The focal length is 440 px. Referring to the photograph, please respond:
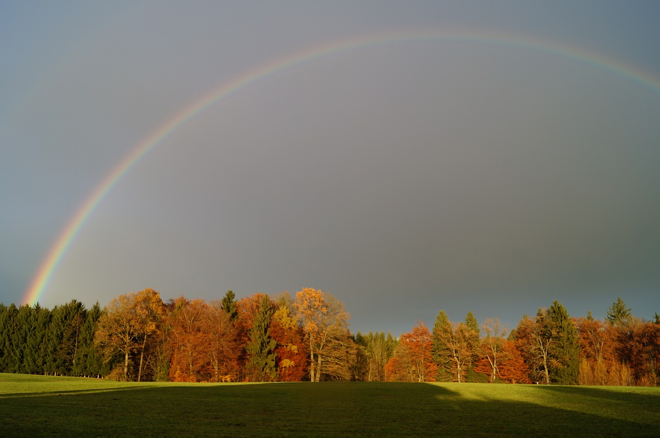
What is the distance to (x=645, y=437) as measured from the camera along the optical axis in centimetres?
1211

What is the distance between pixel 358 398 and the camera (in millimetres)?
28203

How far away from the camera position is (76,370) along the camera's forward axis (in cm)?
7238

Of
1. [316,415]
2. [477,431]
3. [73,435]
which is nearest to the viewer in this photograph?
[73,435]

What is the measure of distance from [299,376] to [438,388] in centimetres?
3859

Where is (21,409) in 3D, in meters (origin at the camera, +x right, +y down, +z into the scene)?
(-11.91, 7.37, 17.09)

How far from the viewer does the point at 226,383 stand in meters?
47.8

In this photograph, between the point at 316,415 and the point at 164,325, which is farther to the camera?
the point at 164,325

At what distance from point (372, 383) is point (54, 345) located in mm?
56628

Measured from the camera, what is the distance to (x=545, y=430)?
550 inches

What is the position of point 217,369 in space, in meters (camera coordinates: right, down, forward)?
(-17.83, 23.98, 70.44)

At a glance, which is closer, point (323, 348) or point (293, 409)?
point (293, 409)

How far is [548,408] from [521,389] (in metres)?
14.9

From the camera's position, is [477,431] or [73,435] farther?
[477,431]

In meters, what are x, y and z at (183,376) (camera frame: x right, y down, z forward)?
(-22.86, 24.63, 69.06)

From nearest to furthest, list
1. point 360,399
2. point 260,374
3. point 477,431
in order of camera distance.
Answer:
point 477,431 < point 360,399 < point 260,374

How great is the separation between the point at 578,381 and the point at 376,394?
5727cm

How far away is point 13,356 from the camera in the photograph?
7675 cm

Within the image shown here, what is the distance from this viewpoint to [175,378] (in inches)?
2717

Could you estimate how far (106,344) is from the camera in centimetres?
7119

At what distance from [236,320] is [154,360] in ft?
52.0

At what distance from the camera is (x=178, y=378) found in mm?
68750

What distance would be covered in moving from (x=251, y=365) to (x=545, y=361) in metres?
51.4
